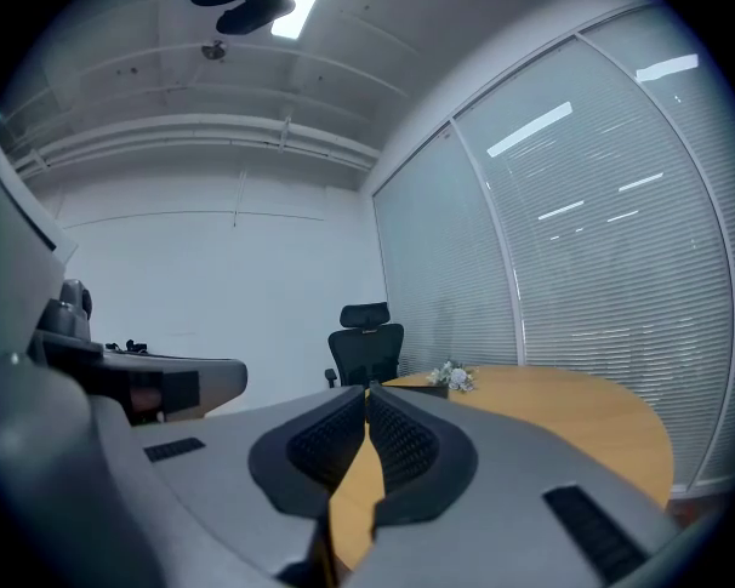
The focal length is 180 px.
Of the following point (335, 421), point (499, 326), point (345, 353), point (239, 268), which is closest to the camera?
point (335, 421)

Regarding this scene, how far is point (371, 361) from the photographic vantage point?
1.18 m

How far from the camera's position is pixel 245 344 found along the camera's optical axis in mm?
1248

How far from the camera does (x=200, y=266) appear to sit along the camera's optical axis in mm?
1166

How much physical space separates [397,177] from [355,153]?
0.62 m

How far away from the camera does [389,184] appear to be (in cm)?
160.9

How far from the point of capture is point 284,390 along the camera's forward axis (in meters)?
1.31

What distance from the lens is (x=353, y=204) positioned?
2040mm

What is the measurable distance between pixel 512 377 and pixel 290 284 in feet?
5.28

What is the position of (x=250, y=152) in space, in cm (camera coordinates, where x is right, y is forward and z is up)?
(-128.2, 152.3, 157.3)

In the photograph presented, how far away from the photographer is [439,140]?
3.565 ft

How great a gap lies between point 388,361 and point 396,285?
65.9cm

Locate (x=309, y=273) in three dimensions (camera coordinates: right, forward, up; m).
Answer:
(-0.522, 1.615, 0.188)

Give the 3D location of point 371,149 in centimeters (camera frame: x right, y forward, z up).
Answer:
(4.7, 163.2, 150.4)

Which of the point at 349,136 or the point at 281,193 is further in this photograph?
the point at 349,136

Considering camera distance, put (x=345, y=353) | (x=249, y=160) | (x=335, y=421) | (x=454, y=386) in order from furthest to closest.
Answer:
(x=249, y=160) > (x=345, y=353) > (x=454, y=386) > (x=335, y=421)

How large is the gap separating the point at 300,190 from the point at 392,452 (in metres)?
2.16

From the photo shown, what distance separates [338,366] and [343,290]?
2.601 ft

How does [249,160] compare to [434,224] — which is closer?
[434,224]

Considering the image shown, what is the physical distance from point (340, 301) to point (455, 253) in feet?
3.48

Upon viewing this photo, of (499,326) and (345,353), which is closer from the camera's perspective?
(499,326)

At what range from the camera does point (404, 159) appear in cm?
137.7

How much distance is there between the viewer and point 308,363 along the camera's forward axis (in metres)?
1.45
